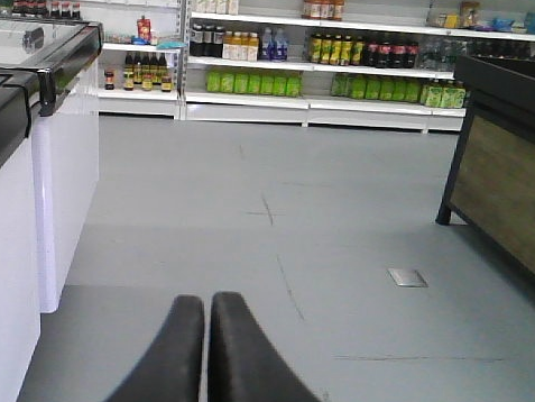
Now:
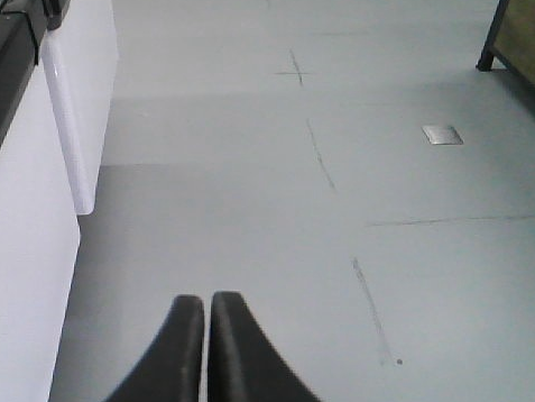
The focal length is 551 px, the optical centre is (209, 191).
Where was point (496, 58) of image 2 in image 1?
[453, 213]
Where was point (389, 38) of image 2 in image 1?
[354, 192]
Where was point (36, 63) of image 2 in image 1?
[26, 136]
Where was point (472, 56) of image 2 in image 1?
[431, 211]
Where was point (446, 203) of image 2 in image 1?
[416, 341]
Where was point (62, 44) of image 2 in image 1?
[51, 134]
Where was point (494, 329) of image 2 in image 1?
out of view
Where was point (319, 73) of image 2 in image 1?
[288, 215]
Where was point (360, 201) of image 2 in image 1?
[330, 333]
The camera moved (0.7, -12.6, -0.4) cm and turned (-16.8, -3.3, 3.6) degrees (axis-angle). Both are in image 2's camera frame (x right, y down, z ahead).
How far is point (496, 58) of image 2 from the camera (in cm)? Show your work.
Same point in image 1: (453, 213)
Lens distortion: small
Without the rotation = (453, 213) rotated by (16.8, 3.3, -3.6) degrees = (498, 29)
Parallax in y = 29 − 58 = -29 px
Pixels from centre = 29 − 191 = -162 px
Depth = (focal length × move down − pixels from centre × move ahead) / parallax = (551 × (-12.6) − (-162) × (-0.4)) / (-29) = (-6942.6 − 64.8) / (-29) = -7007.4 / (-29) = 241.6 cm
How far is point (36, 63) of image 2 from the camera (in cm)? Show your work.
Same point in image 1: (26, 136)
Lens distortion: small
Without the rotation = (26, 136) rotated by (16.8, 3.3, -3.6) degrees = (40, -23)
Parallax in y = -23 − 63 = -86 px
Pixels from centre = -23 − 191 = -214 px
Depth = (focal length × move down − pixels from centre × move ahead) / parallax = (551 × (-12.6) − (-214) × (-0.4)) / (-86) = (-6942.6 − 85.6) / (-86) = -7028.2 / (-86) = 81.7 cm
